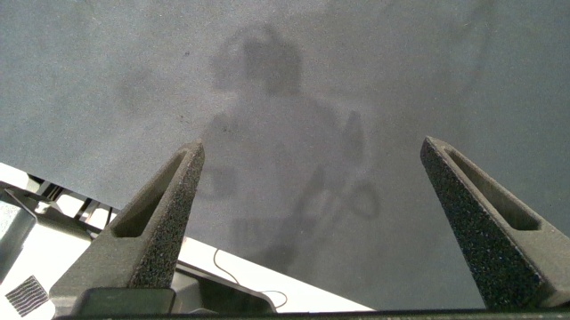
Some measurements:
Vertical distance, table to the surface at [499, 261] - 16 cm
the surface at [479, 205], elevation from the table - 14 cm
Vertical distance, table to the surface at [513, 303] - 16 cm
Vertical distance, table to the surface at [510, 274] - 16 cm
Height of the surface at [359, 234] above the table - 0 cm
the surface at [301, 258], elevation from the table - 0 cm
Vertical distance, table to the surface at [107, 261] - 16 cm
